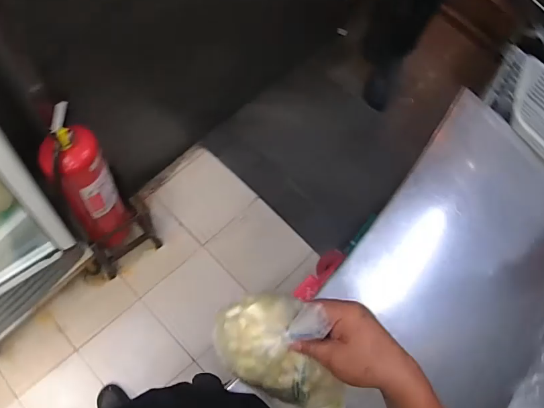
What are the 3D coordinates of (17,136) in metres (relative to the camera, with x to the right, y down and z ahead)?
(-0.744, -0.216, 1.050)

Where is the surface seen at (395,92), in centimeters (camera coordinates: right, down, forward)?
(63.9, -54.6, 195.5)

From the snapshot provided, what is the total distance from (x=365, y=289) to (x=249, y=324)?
10.82 inches

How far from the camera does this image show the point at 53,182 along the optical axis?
34.06 inches

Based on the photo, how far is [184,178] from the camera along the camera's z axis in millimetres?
1587

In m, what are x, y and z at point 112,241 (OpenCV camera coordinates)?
(-0.521, 0.122, 1.283)

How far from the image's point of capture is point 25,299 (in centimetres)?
103.1

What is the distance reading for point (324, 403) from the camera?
0.49 m

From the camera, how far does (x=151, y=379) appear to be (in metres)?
1.21

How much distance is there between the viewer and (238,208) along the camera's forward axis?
60.49 inches

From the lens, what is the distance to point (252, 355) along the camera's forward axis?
1.382 feet

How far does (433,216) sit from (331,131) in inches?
45.86

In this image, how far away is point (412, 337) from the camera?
2.202 ft

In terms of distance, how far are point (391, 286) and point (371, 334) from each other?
30.9 centimetres

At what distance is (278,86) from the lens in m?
1.82
